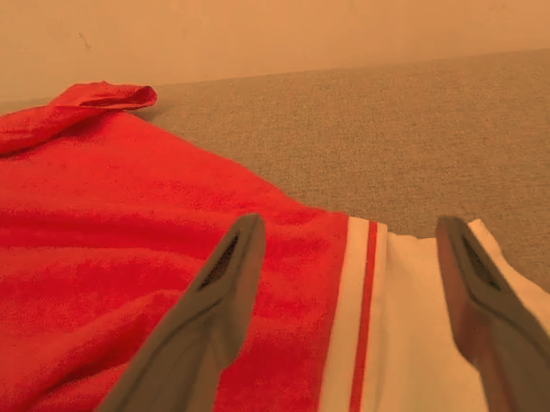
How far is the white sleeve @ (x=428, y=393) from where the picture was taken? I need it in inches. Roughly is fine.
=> About 6 in from the camera.
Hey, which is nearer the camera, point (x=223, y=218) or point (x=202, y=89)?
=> The closer one is point (x=223, y=218).
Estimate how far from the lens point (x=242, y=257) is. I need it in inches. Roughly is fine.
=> About 4 in from the camera.
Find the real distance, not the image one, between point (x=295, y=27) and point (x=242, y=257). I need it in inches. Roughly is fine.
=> approx 16 in
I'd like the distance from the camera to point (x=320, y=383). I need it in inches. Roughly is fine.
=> That's 6 in.
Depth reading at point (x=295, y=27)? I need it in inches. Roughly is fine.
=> Around 18 in.
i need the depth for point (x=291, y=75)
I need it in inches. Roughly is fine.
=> Depth: 14 in.
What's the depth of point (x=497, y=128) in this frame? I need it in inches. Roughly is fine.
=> Depth: 10 in.
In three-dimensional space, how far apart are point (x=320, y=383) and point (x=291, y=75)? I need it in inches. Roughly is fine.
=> Best guess: 11 in.
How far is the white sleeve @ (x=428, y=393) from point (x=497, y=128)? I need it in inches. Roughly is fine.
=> approx 7 in
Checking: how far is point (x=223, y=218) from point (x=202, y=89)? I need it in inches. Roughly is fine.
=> About 7 in apart.
